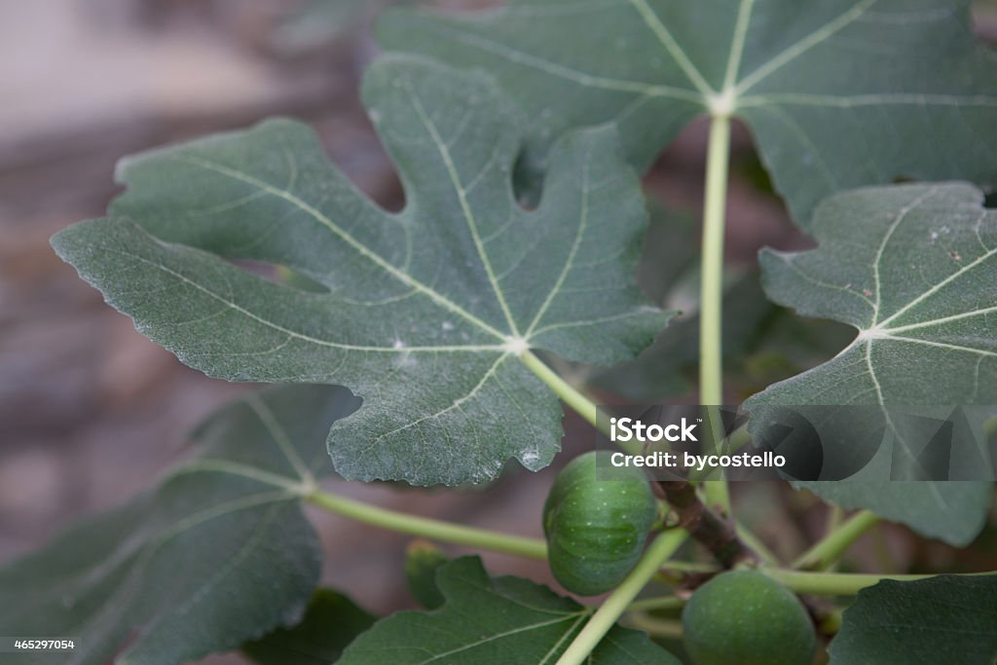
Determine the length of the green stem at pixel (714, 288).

4.3 in

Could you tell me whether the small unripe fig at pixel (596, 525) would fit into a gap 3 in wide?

yes

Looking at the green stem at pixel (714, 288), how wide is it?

0.2 in

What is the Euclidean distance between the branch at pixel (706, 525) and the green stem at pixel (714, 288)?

2.8 in

